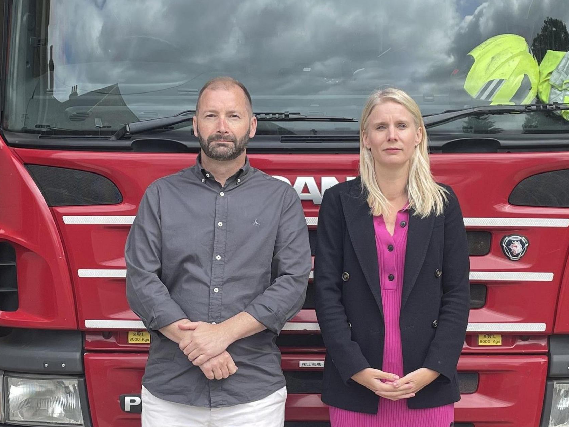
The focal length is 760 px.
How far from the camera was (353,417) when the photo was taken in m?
2.52

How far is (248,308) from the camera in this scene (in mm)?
2389

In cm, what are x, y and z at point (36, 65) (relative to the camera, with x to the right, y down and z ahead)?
(-95, -56, 290)

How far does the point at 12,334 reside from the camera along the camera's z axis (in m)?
2.99

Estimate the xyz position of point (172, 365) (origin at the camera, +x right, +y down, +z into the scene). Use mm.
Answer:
(-359, 487, 2455)

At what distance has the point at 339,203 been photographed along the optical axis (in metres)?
2.53

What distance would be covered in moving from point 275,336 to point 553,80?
1394mm

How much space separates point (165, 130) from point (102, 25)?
1.61 feet

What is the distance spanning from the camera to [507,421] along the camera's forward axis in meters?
2.80

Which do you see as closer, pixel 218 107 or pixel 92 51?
pixel 218 107

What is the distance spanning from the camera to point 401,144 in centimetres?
241

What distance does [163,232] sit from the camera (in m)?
2.48

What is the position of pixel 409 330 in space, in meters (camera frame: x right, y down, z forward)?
(0.40, 0.37, 2.42)

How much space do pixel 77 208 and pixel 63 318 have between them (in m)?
0.41

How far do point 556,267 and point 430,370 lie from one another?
26.7 inches

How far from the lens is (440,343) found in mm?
2396

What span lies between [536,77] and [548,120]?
172mm

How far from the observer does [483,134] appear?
2768mm

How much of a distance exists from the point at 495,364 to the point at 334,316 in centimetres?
73
